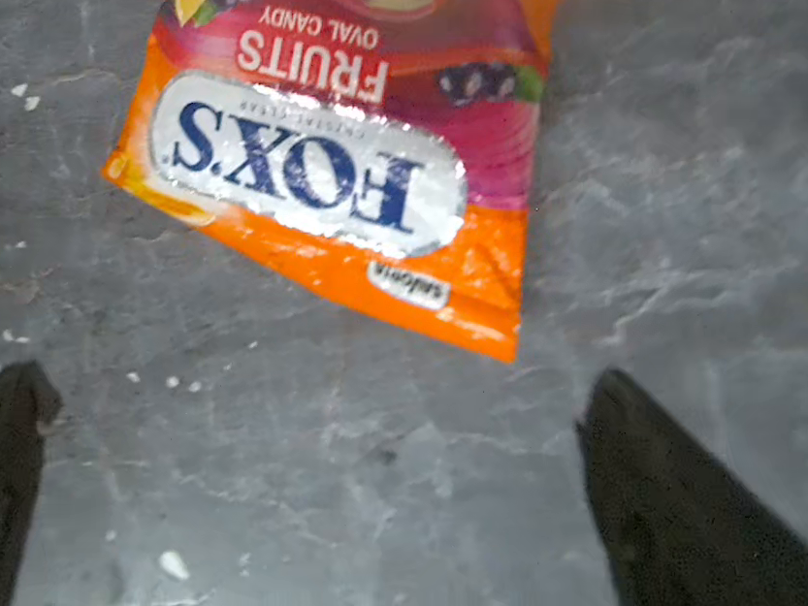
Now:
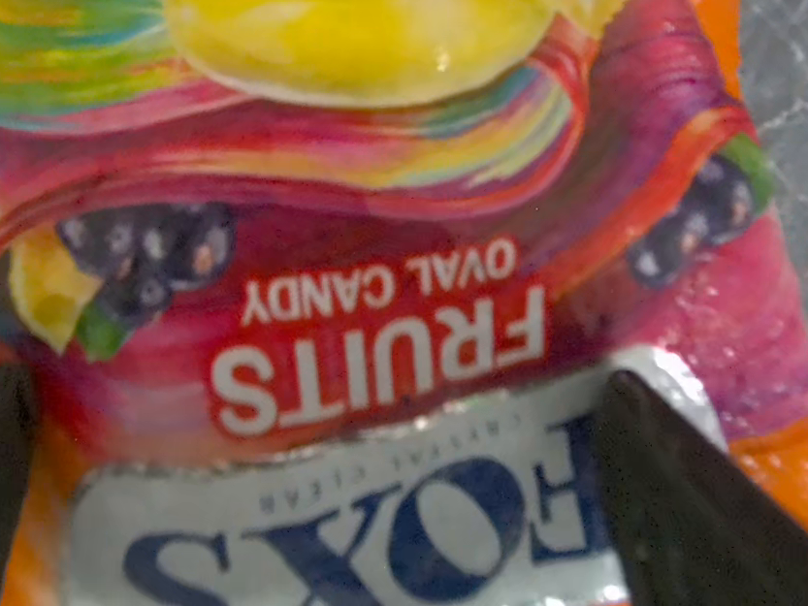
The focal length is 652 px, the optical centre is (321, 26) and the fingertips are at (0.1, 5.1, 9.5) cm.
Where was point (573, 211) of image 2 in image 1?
[413, 39]
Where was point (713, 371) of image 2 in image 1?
[471, 166]
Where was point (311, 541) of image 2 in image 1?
[254, 133]
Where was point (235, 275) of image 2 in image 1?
[263, 1]
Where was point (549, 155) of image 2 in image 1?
[412, 12]
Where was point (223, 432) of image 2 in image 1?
[237, 64]
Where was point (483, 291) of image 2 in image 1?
[359, 51]
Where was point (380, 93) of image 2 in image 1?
out of view
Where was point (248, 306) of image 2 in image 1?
[263, 15]
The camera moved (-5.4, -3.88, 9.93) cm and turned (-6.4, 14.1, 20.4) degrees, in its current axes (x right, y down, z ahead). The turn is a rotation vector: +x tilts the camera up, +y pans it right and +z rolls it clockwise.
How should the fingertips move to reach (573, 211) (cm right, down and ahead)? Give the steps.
In image 1: (413, 39)
Lens distortion: small
Without the rotation = (413, 39) rotated by (6.4, -14.1, -20.4) degrees = (241, -37)
Parallax in x = 241 - 573 = -332 px
Pixels from centre = 241 - 321 = -80 px
Depth = (focal length * move right - pixels from centre * move ahead) / parallax = (652 * (-5.4) - (-80) * 9.93) / (-332) = (-3520.8 - (-794.4)) / (-332) = -2726.4 / (-332) = 8.2 cm
Right of the camera = (x - centre x) * depth / focal length = (573 - 321) * 8.2 / 652 = 3.2 cm
Down from the camera = (y - centre y) * depth / focal length = (211 - 26) * 8.2 / 652 = 2.3 cm
Offset = (right, down, depth) - fingertips = (3.2, 2.3, 8.2) - (0.1, 5.1, 9.5) = (3.1, -2.8, -1.3) cm
Between the fingers? no
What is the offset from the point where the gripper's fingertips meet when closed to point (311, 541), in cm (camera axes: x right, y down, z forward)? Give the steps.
In image 1: (254, 133)
Lens distortion: small
Without the rotation = (254, 133) rotated by (6.4, -14.1, -20.4) degrees = (121, 110)
Parallax in y = 110 - 541 = -431 px
Pixels from centre = 110 - 26 = 84 px
Depth = (focal length * move down - pixels from centre * move ahead) / parallax = (652 * (-3.88) - 84 * 9.93) / (-431) = (-2529.76 - 834.12) / (-431) = -3363.88 / (-431) = 7.8 cm
Right of the camera ~ -0.1 cm
Down from the camera ~ 5.8 cm
Offset = (right, down, depth) - fingertips = (-0.1, 5.8, 7.8) - (0.1, 5.1, 9.5) = (-0.2, 0.7, -1.7) cm
Between the fingers? yes
